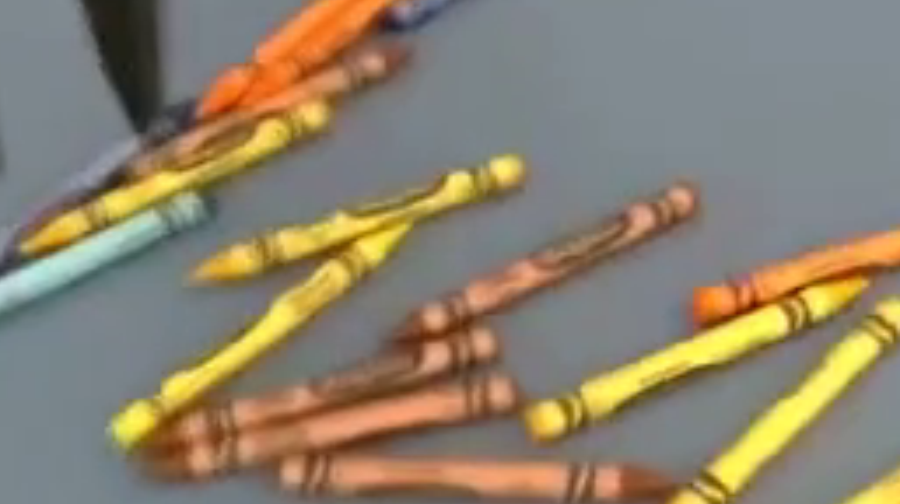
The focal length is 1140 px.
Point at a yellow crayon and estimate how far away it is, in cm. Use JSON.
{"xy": [779, 320], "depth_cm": 27.4}
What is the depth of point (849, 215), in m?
0.296
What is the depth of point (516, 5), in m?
0.346
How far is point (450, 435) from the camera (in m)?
0.270
